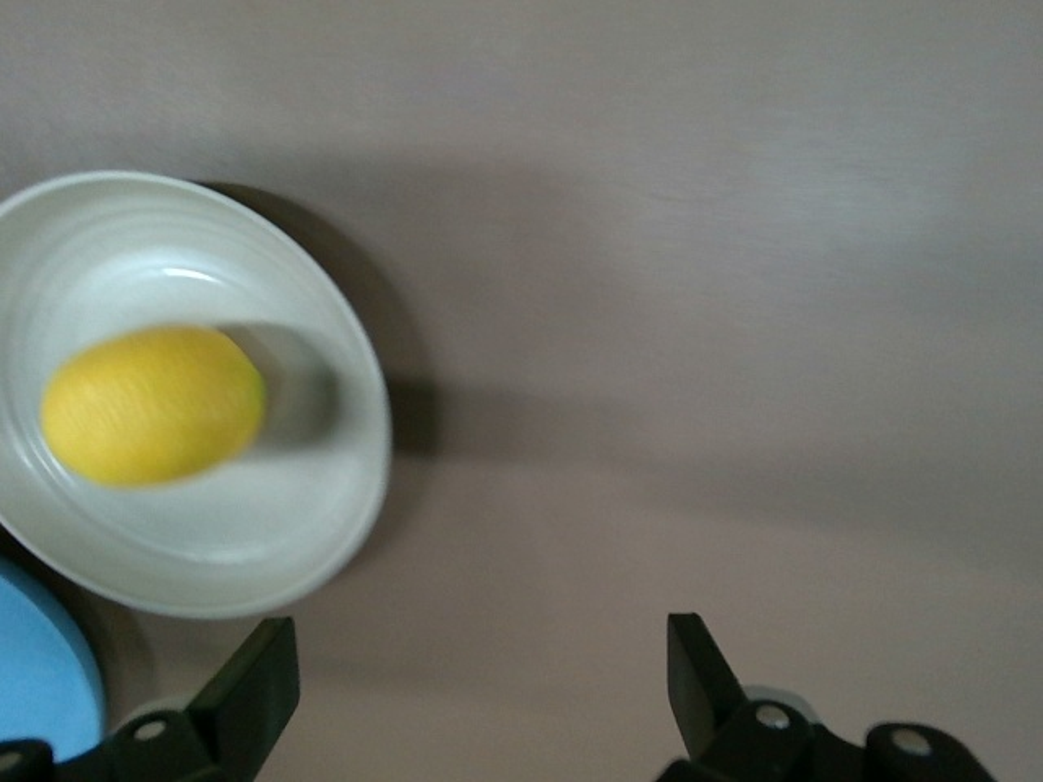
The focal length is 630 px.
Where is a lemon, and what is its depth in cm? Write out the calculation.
Pixel: (160, 403)
Edge pixels: (134, 332), (171, 479)
Apparent size = √((171 − 134)² + (479 − 332)²) = 152 px
Actual size ≈ 5.7 cm
Distance from the camera = focal length × actual size / apparent size = 630 × 5.7 / 152 = 23.6 cm
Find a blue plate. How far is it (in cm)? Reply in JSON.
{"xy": [52, 696], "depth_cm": 34.0}
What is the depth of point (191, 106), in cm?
25.6
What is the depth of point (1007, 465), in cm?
27.4
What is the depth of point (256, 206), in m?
0.27
